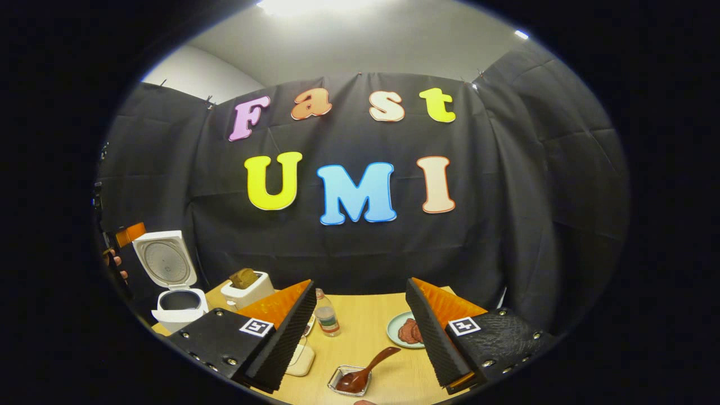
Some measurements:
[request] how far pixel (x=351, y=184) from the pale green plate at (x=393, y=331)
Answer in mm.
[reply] Estimated: 687 millimetres.
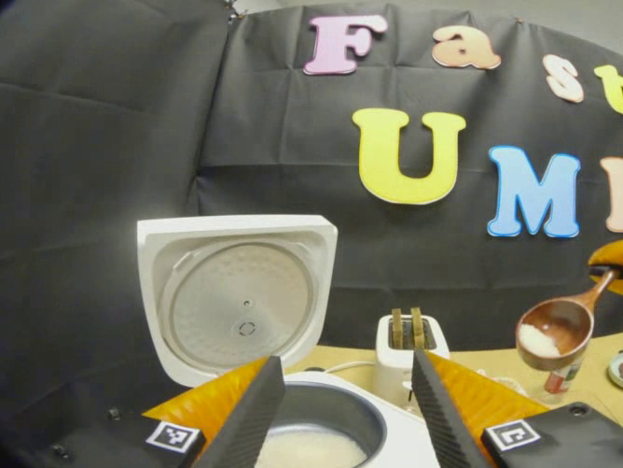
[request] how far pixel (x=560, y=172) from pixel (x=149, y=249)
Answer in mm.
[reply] Estimated: 1078 millimetres.
